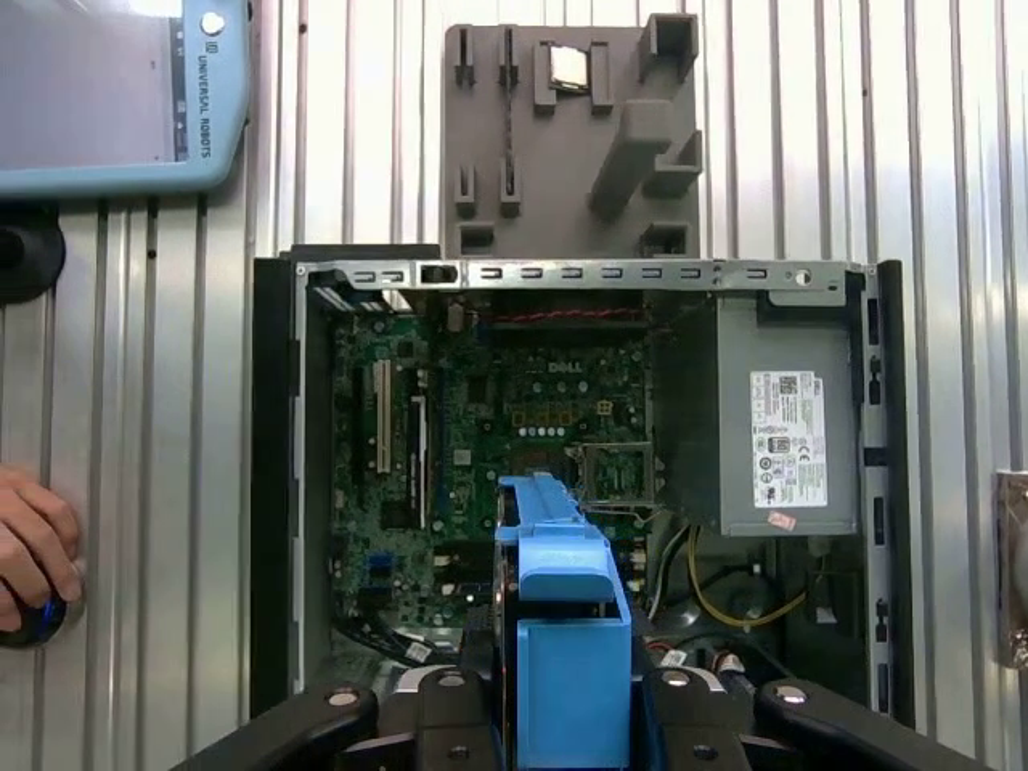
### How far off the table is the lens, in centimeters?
51.9 cm.

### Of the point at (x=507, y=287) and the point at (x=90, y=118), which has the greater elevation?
The point at (x=507, y=287).

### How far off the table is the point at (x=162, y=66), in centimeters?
3.3 cm.

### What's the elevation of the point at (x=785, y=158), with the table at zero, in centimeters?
0.0 cm.

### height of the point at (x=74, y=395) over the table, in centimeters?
0.0 cm.

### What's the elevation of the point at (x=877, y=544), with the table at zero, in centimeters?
17.0 cm.

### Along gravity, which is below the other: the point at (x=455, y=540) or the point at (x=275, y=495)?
The point at (x=455, y=540).

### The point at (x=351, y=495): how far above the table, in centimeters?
2.2 cm.

